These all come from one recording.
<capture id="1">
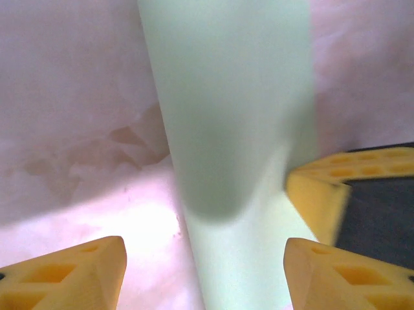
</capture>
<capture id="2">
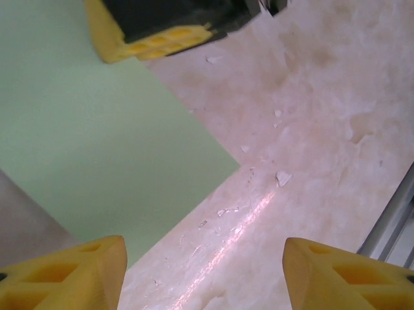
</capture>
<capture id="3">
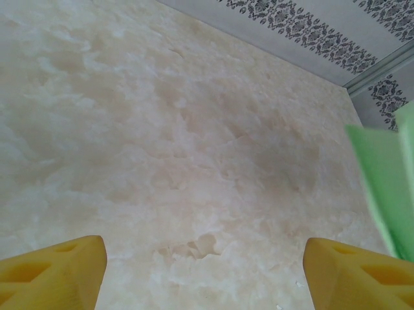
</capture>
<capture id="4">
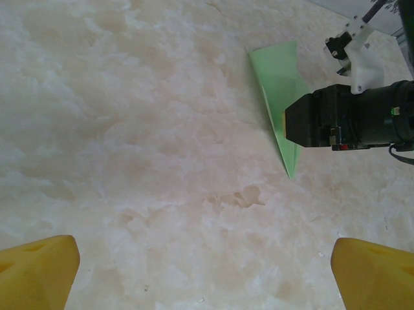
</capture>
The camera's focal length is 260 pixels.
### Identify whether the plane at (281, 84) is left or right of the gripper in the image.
Right

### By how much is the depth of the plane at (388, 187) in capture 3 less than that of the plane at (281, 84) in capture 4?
18.2 centimeters

